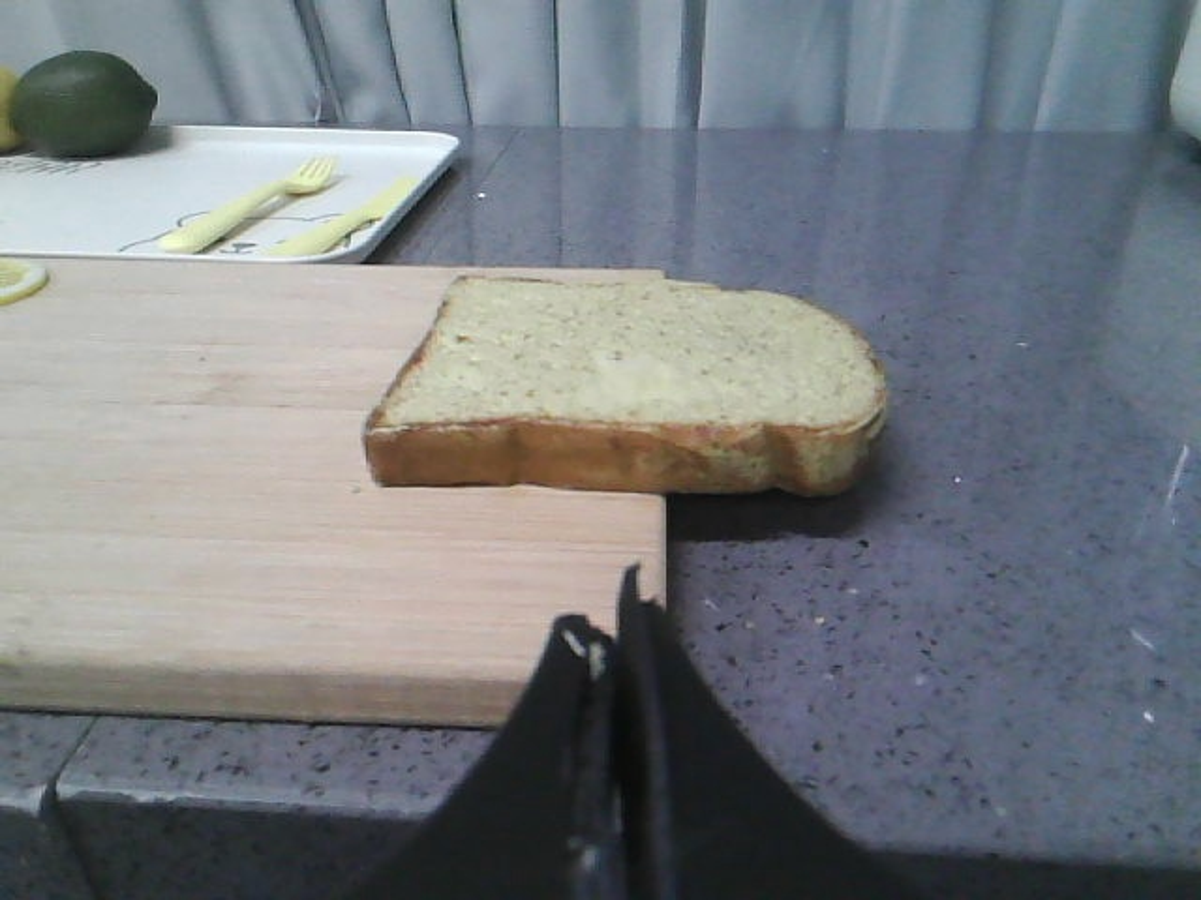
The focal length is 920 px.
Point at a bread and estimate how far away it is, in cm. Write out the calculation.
Location: (627, 385)
Edges: (398, 376), (888, 392)
Size in pixels = sqrt((888 - 398)^2 + (392 - 376)^2) = 490 px
Actual size: about 14.1 cm
Distance = focal length * actual size / size in pixels = 920 * 14.1 / 490 = 26.5 cm
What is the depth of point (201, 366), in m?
0.315
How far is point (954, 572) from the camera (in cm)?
24.2
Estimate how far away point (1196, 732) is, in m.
0.196
